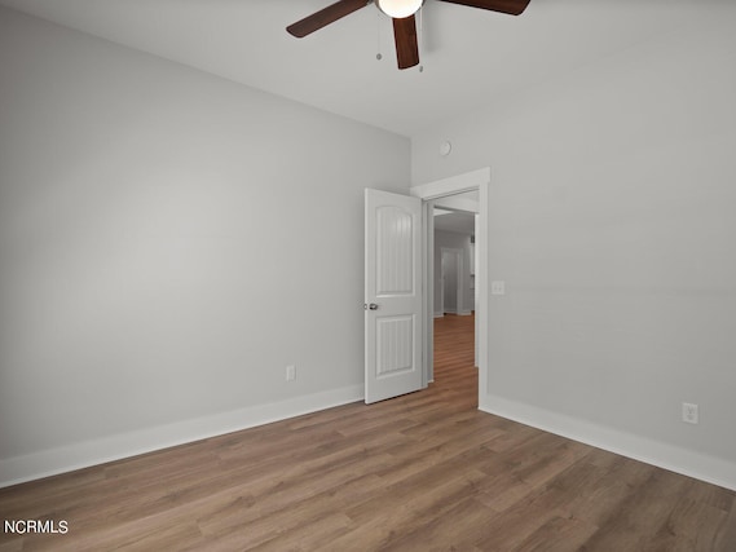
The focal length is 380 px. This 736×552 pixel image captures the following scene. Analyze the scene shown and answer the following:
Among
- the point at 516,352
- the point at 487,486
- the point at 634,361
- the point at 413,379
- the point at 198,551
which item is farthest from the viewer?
the point at 413,379

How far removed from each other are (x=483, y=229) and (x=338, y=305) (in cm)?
153

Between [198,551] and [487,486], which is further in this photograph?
[487,486]

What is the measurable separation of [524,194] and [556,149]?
410 mm

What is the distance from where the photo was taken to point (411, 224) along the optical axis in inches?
156

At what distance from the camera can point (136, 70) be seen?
2611mm

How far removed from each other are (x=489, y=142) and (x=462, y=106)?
43 cm

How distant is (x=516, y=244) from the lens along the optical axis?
3.24 m

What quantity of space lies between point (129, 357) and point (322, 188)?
206 centimetres

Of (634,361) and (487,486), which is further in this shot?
(634,361)

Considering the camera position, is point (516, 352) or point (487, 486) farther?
point (516, 352)

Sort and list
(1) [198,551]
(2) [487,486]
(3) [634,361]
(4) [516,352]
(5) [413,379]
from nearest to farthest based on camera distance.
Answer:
(1) [198,551]
(2) [487,486]
(3) [634,361]
(4) [516,352]
(5) [413,379]

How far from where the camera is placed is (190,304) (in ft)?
9.22

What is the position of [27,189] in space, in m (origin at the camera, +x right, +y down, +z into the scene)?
(-2.05, -0.52, 2.26)

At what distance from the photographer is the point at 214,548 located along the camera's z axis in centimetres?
167

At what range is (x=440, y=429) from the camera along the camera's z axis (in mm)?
2989

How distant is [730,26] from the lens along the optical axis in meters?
2.19

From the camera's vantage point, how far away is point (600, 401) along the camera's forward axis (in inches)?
107

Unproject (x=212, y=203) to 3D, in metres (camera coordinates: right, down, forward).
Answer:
(-1.20, -0.56, 2.91)

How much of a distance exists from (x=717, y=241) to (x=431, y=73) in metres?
2.18

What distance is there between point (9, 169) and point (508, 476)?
11.4ft

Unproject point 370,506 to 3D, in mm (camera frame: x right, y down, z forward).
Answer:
(14, 1211, 1985)

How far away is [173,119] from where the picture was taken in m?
2.76
